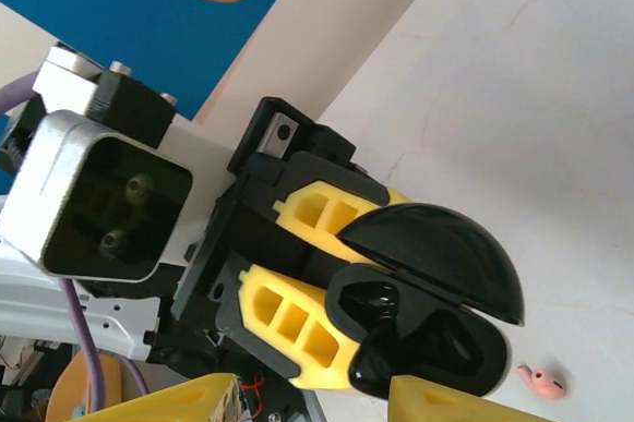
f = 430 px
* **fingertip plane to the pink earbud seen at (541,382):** 14.1 cm.
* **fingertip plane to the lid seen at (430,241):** 3.1 cm.
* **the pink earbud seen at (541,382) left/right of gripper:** Right.
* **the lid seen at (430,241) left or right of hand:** Right.
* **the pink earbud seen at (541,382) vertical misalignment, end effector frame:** 13.7 cm down.
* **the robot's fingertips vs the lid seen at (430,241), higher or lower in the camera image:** Lower.
